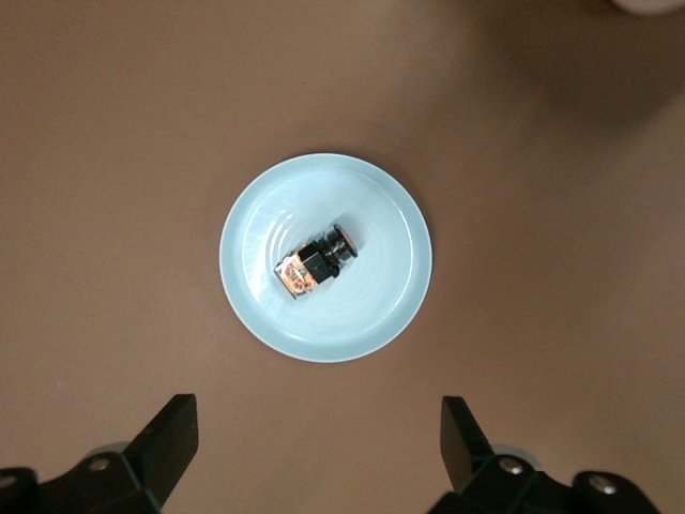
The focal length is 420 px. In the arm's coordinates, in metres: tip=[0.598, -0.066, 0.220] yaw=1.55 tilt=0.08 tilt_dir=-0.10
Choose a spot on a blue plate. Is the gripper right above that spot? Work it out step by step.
Blue plate: at (358, 311)
Going straight down, the gripper lands at: (336, 289)
Error right in the image ≈ 0.020 m
Error up in the image ≈ -0.022 m
Image right, in the arm's axes = (cos(yaw), sin(yaw)) = (cos(1.55), sin(1.55)) = (0.021, 1.000)
Image up, in the arm's axes = (-sin(yaw), cos(yaw)) = (-1.000, 0.021)
Move = error right × image right + error up × image up = 0.020 × (0.021, 1.000) + (-0.022) × (-1.000, 0.021) = (0.022, 0.020) m
Goal = tip + move = (0.598, -0.066) + (0.022, 0.020) = (0.620, -0.046) m
Length of the move = √(0.022² + 0.020²) = 0.030 m
Lined up (within 0.02 m)? 0.030 ≥ 0.02, so no
